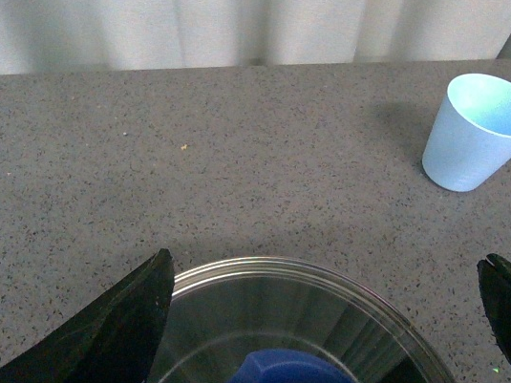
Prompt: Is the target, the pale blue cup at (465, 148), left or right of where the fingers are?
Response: Right

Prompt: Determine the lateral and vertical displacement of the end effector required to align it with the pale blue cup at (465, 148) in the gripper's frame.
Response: Right by 13.2 centimetres and down by 5.5 centimetres

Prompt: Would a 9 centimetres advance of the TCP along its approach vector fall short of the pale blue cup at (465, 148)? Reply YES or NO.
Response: YES

